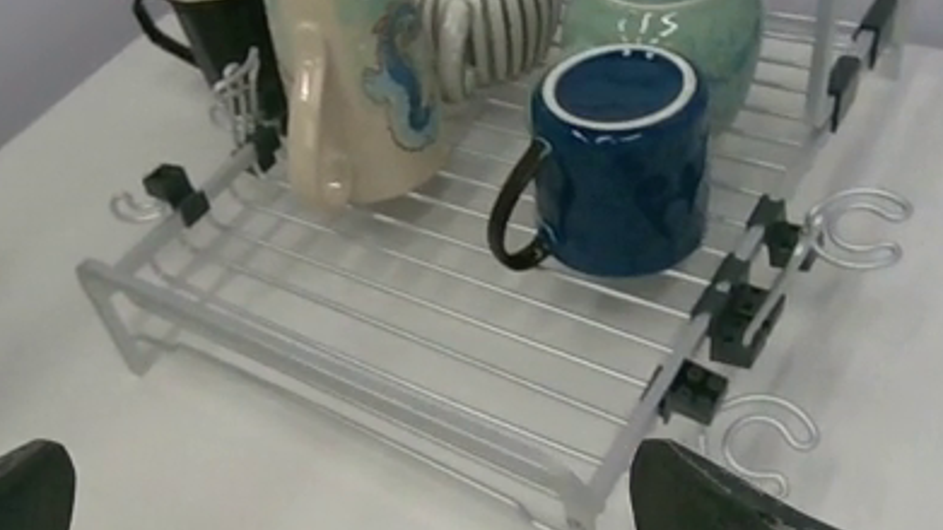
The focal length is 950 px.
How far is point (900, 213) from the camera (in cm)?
52.3
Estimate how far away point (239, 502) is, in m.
0.487
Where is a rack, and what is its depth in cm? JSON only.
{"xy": [526, 384], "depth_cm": 49.6}
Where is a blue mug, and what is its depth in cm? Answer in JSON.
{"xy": [611, 160], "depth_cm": 43.1}
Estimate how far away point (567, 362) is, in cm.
50.2
